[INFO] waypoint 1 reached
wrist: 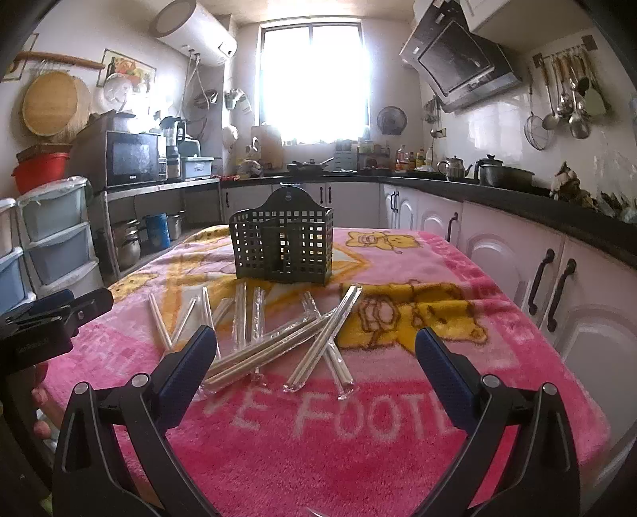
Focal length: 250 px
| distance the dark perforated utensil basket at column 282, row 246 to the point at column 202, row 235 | 460 millimeters |
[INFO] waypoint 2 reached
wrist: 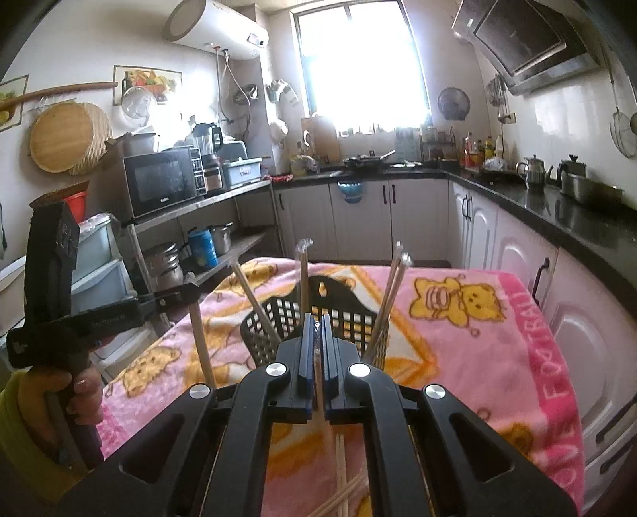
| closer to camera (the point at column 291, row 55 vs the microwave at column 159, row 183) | The microwave at column 159, row 183 |
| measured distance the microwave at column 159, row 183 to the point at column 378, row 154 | 1728 millimeters |
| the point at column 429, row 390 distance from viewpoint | 65 millimeters |
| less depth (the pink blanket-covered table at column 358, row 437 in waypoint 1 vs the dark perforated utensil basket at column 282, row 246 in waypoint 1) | The pink blanket-covered table |
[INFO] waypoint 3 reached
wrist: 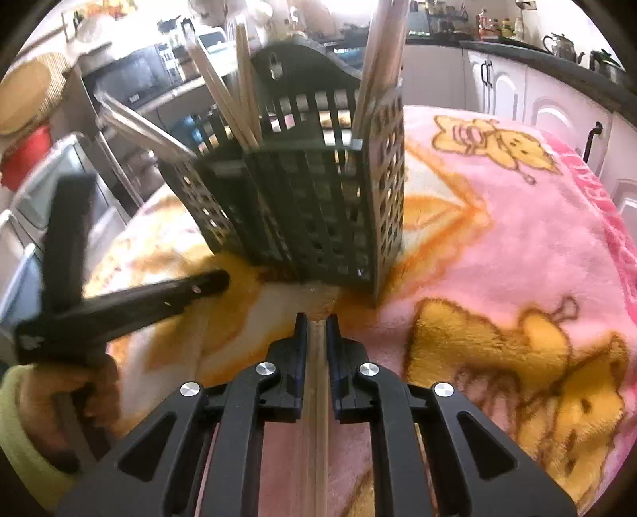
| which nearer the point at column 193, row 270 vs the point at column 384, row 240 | The point at column 384, row 240 |
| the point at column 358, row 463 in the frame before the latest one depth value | 202 millimeters |
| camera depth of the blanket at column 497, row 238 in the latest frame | 159 millimeters |
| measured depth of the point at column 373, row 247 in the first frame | 596 millimeters |
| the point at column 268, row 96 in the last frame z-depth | 149 millimeters |
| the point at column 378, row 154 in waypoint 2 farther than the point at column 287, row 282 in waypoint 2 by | 1301 millimeters |
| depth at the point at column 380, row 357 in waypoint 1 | 237 millimeters |
